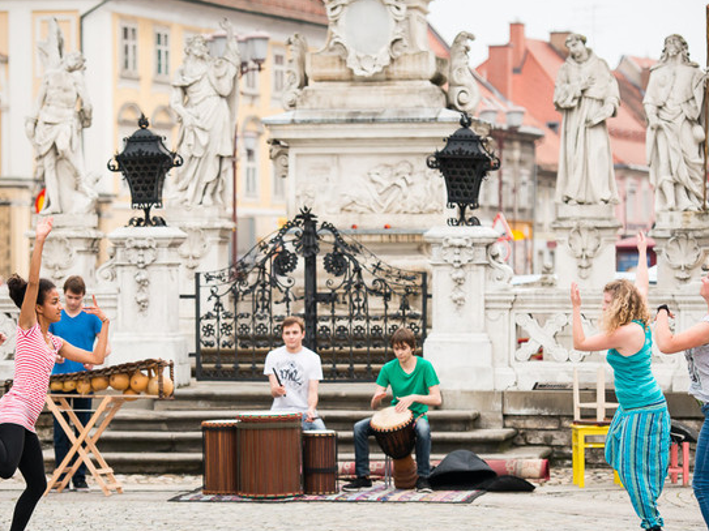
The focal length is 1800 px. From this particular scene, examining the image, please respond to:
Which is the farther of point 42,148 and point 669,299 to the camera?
point 42,148

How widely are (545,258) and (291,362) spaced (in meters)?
57.3

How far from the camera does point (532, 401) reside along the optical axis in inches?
661

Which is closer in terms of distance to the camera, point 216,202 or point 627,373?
point 627,373

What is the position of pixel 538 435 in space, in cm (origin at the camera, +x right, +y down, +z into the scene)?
(172, 159, 1680)

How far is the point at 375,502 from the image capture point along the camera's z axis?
13.8 metres

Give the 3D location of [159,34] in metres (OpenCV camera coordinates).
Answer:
(-5.75, -6.83, 53.14)

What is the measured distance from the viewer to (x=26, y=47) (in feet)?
167

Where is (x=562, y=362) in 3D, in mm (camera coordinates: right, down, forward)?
(1961, 913, 16979)

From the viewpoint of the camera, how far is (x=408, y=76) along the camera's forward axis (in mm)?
21217

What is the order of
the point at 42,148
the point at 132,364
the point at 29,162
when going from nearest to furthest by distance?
1. the point at 132,364
2. the point at 42,148
3. the point at 29,162

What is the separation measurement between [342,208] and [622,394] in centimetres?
1006

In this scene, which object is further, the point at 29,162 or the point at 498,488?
the point at 29,162

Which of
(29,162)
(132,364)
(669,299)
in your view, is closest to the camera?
(132,364)

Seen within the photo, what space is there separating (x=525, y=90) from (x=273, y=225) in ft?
70.4

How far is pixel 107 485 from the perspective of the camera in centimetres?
1472

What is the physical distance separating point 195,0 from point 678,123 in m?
35.1

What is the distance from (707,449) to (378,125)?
10865 mm

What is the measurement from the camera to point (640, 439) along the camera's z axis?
36.2 ft

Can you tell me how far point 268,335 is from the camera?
753 inches

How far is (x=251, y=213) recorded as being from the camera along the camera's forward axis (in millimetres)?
58085

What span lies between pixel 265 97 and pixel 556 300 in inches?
1658

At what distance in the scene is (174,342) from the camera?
1776 centimetres
